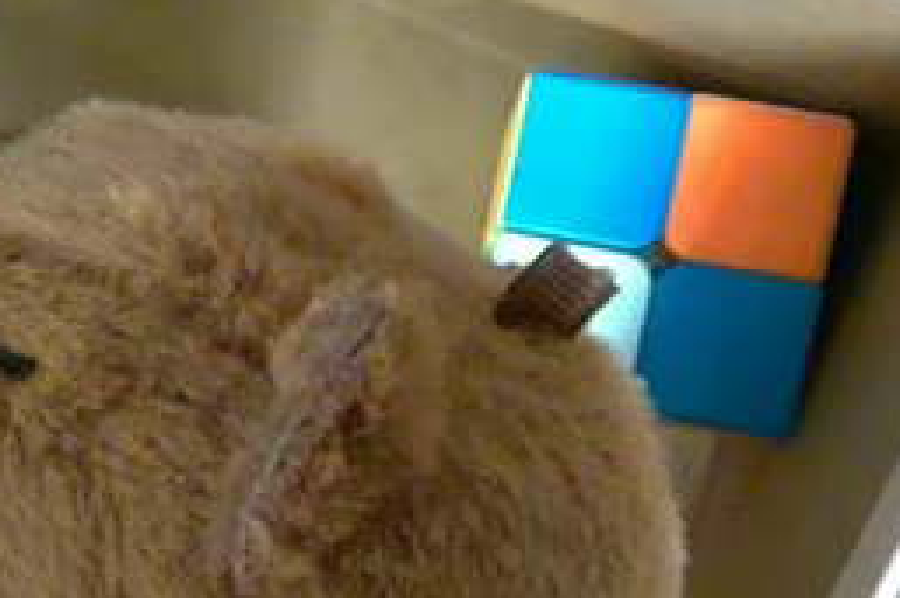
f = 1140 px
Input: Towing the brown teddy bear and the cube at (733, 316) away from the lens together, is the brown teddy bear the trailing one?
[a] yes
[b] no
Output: a
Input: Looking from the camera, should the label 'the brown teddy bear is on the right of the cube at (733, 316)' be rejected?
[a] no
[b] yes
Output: b
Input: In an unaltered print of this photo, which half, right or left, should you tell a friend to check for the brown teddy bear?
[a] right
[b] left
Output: b
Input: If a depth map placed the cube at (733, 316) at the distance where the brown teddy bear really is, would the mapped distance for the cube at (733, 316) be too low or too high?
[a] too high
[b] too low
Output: b
